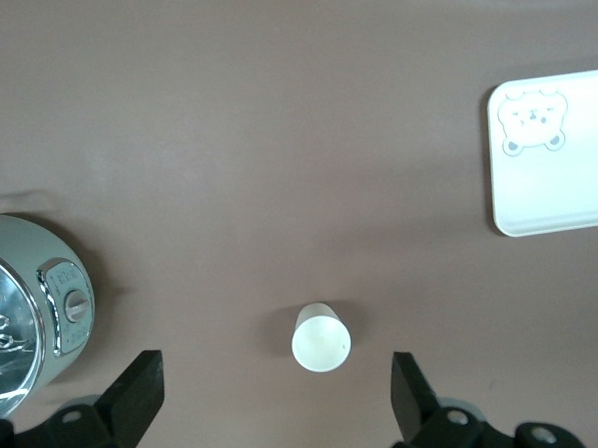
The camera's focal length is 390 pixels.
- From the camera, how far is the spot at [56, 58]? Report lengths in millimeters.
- Approximately 525 millimeters.
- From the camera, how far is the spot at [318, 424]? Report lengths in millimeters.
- Approximately 613 millimeters.
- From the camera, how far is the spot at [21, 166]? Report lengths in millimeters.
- Approximately 544 millimeters.
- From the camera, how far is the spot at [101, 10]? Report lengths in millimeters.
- Approximately 518 millimeters.
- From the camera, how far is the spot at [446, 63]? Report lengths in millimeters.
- Approximately 540 millimeters.
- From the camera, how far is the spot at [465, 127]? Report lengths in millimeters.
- Approximately 554 millimeters.
